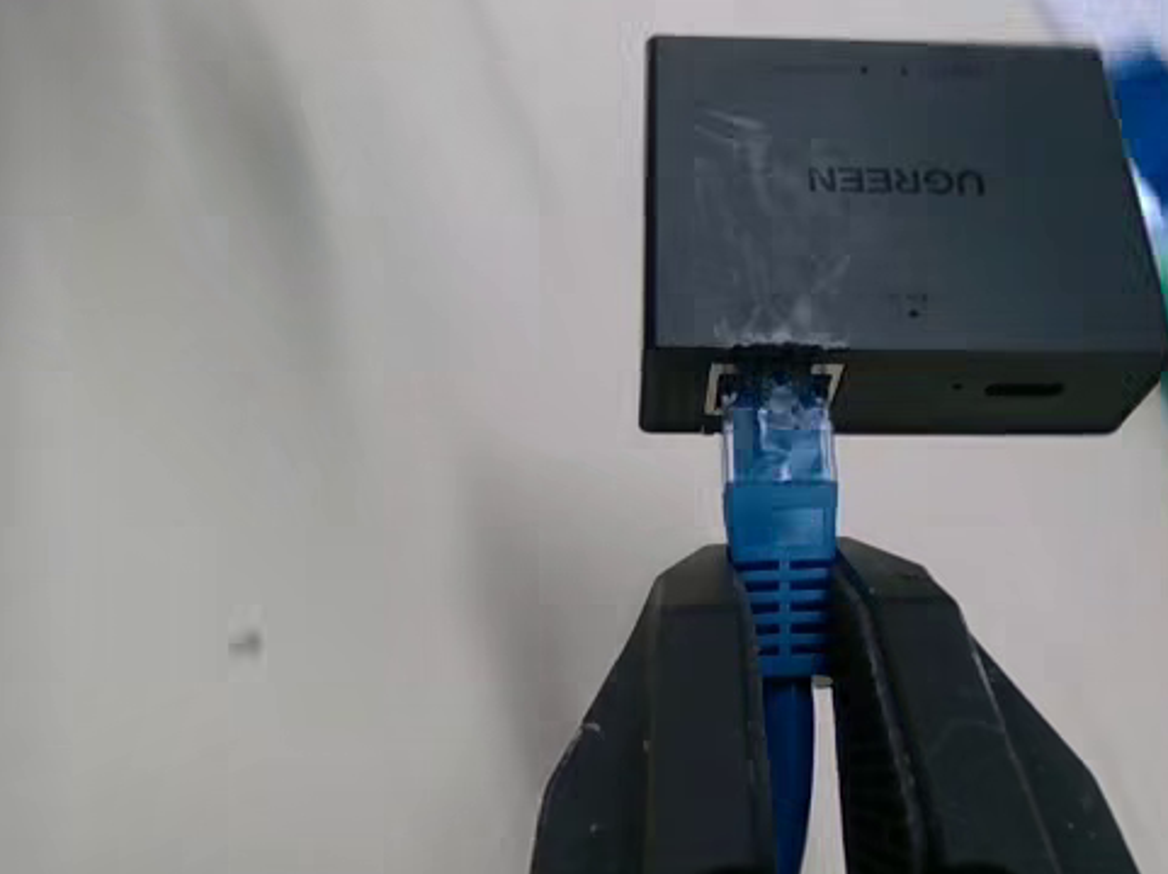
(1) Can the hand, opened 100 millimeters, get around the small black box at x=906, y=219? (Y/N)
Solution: Y.
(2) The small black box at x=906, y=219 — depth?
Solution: Depth: 98 millimeters.
